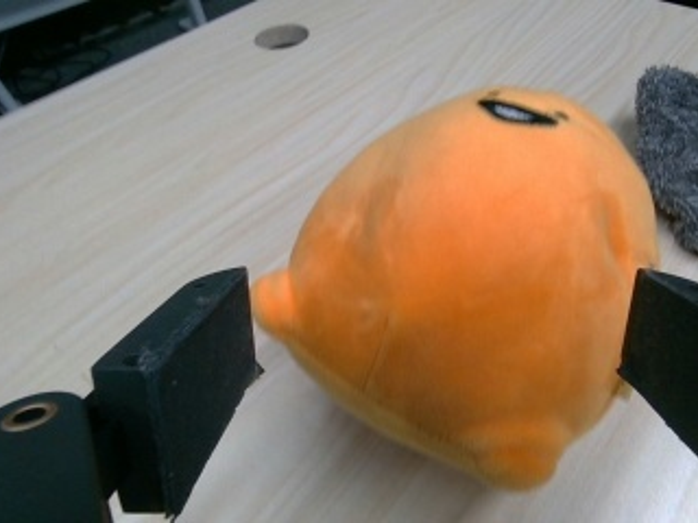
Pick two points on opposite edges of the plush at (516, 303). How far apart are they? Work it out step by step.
Real span ≈ 9.9 cm
Edges: (356, 160), (619, 395)
Span in pixels = √((619 − 356)² + (395 − 160)²) = 353 px
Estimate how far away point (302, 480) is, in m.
0.19
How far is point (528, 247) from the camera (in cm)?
10.1
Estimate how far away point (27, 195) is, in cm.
30.7
